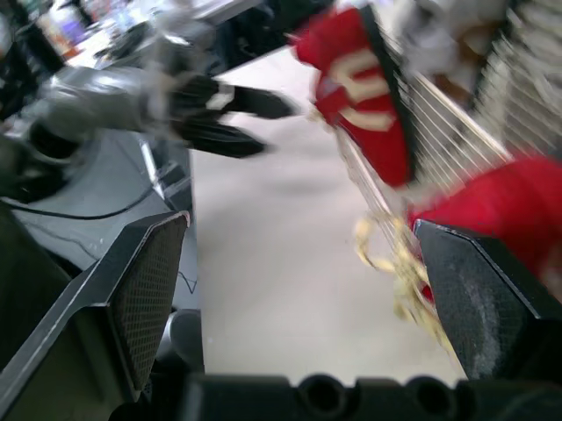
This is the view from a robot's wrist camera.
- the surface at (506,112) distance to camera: 28.2 centimeters
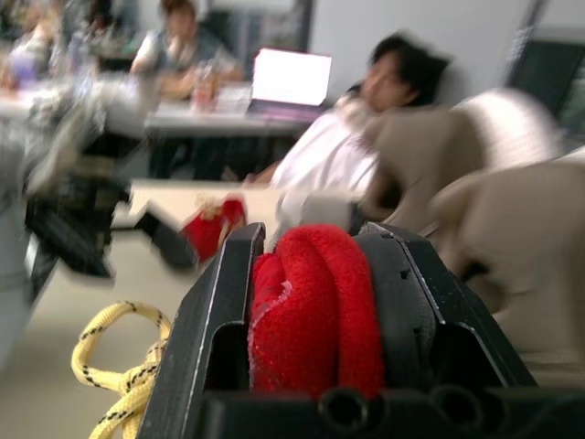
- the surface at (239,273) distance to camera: 6.8 centimeters
